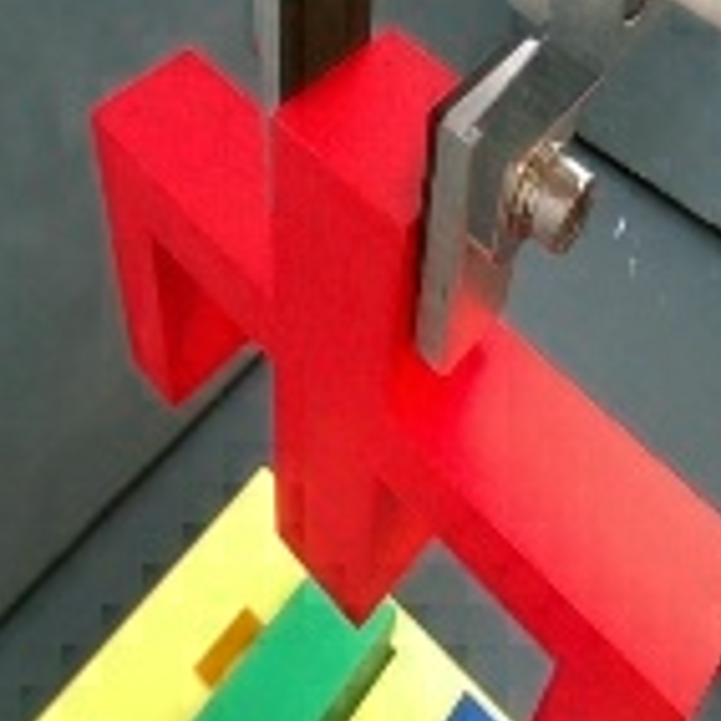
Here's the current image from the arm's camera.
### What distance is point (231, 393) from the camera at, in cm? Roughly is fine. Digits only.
49

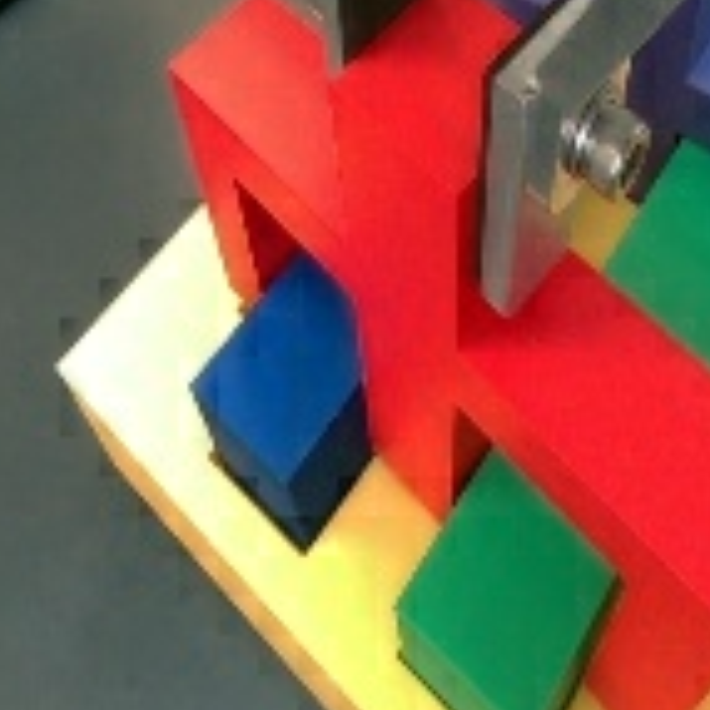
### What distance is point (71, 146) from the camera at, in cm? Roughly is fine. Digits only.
38

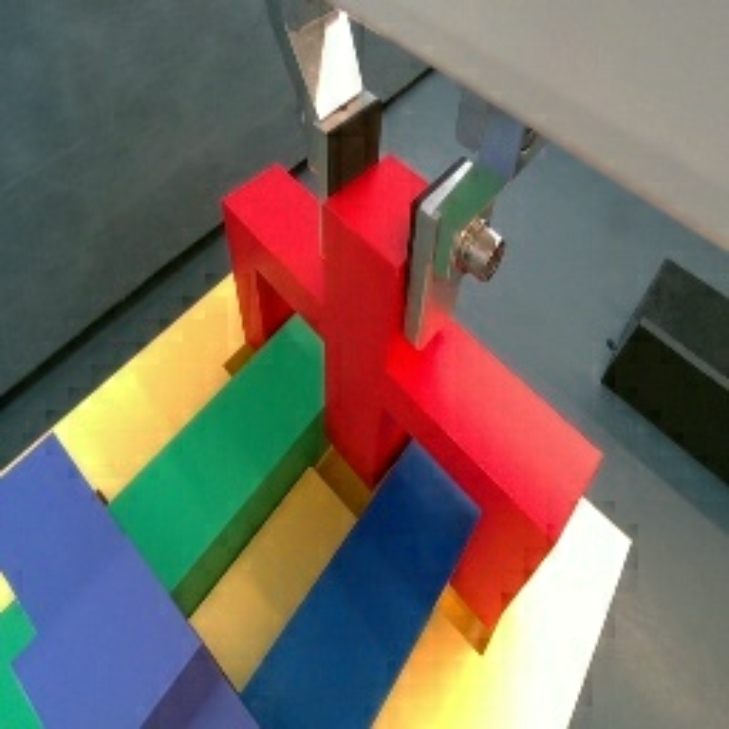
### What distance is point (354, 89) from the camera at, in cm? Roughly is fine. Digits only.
13

